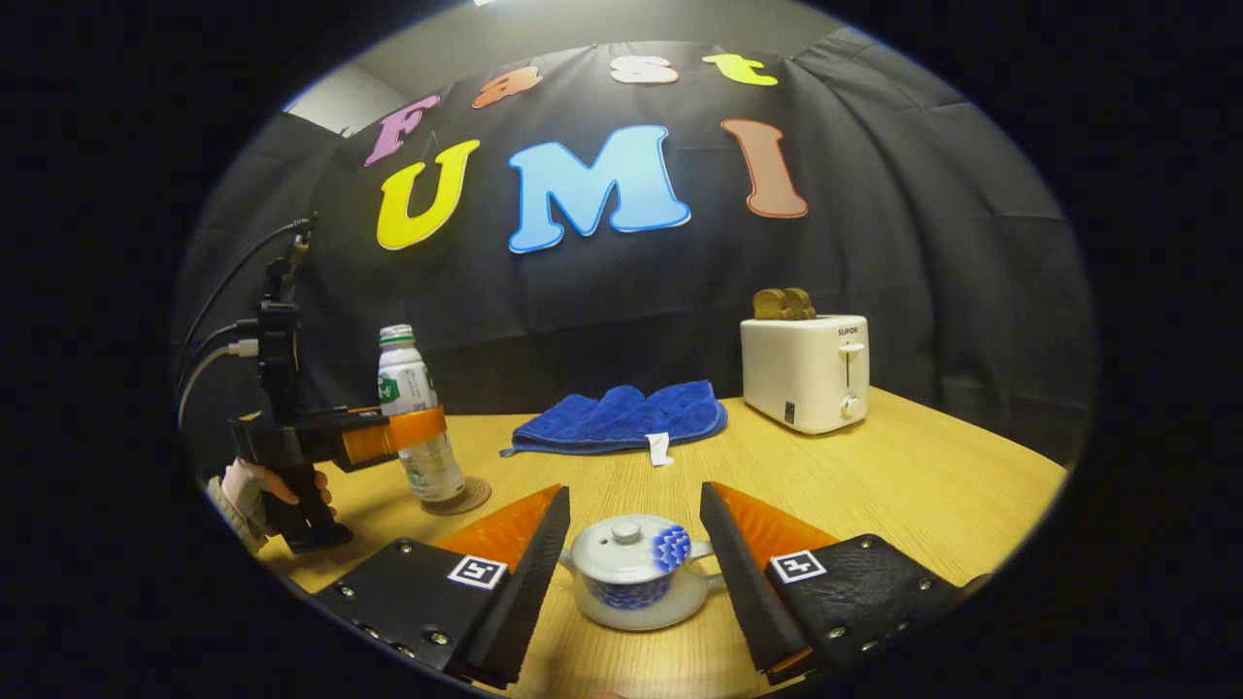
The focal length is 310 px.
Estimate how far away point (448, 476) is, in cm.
23.5
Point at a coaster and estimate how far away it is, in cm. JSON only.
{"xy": [477, 491], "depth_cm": 27.9}
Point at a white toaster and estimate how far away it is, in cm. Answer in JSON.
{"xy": [804, 355], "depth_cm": 33.5}
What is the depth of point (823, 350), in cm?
31.6
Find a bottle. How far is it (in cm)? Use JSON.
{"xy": [403, 384], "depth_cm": 21.3}
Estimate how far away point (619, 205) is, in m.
0.599
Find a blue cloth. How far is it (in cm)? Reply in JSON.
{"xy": [585, 425], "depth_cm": 40.0}
